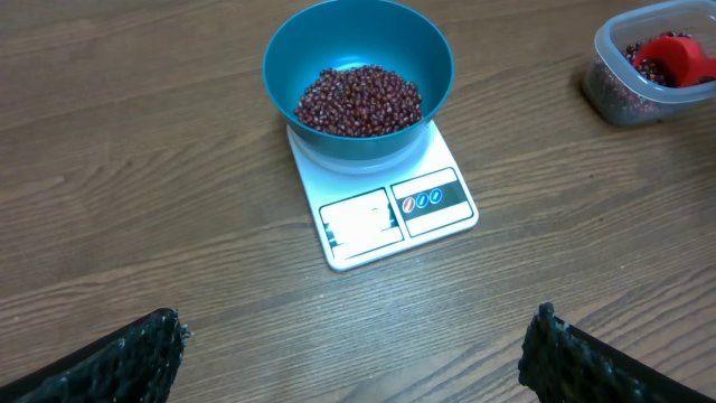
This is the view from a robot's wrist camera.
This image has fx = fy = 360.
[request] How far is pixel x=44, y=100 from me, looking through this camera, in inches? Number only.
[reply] 16.9
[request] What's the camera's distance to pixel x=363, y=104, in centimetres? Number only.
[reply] 36.3
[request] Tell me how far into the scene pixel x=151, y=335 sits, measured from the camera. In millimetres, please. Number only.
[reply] 83
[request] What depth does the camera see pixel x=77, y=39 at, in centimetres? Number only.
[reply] 47.4
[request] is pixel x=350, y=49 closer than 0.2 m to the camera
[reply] no
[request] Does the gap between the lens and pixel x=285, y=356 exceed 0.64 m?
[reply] no
